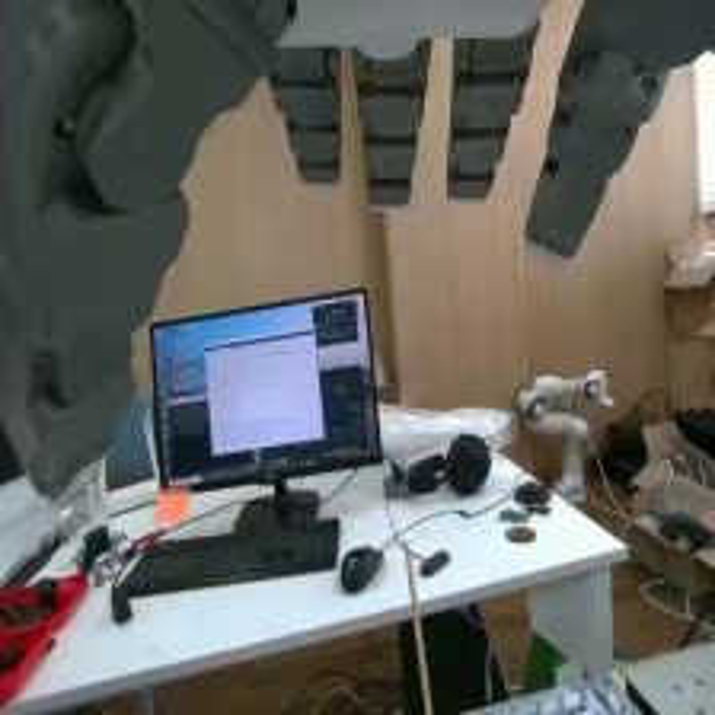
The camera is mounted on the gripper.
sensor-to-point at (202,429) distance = 100.9cm
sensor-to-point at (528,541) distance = 71.6cm
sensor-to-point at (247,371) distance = 102.4cm
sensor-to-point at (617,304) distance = 268.7cm
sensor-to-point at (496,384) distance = 266.5cm
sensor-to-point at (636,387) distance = 273.9cm
